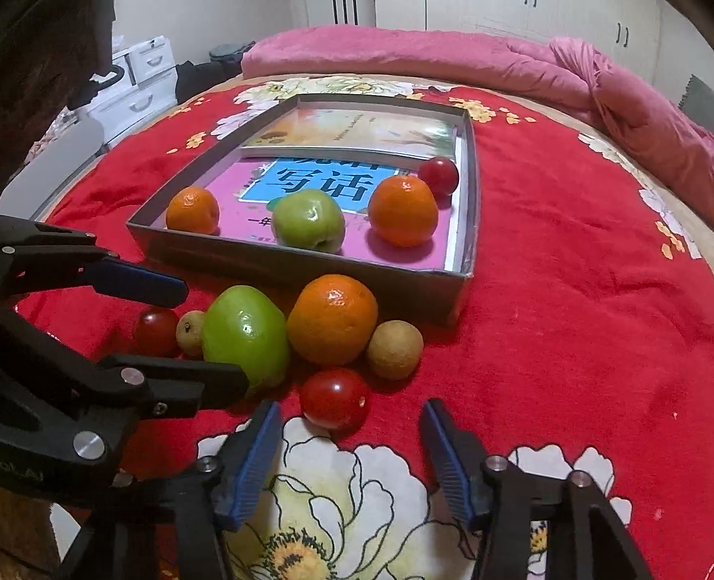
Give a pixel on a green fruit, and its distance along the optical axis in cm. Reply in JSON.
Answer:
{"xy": [246, 339], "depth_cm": 11.8}

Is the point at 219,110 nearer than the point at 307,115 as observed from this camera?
No

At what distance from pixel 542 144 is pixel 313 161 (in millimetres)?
270

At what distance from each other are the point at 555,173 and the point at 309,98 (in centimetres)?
31.4

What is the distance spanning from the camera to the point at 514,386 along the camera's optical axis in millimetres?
118

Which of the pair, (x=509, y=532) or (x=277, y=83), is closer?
(x=509, y=532)

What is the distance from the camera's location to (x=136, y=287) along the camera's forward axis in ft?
0.404

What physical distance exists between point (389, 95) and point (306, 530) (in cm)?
50.6

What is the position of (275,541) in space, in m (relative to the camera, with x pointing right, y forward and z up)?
(-0.032, 0.084, -0.097)

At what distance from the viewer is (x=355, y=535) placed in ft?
0.279

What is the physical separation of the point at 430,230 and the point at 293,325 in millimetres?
93

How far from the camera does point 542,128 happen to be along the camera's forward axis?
31.7 centimetres

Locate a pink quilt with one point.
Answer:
[455,55]

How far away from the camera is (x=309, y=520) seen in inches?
3.55

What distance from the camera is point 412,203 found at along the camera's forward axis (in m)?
0.157

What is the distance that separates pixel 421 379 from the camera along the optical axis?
12.8 centimetres

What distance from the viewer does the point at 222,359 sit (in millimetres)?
116

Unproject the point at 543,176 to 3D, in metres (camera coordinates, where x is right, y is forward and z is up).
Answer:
(0.179, 0.239, 0.116)

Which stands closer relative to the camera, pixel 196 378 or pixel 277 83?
pixel 196 378

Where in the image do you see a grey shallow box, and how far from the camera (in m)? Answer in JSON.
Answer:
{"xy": [307, 262], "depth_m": 0.138}
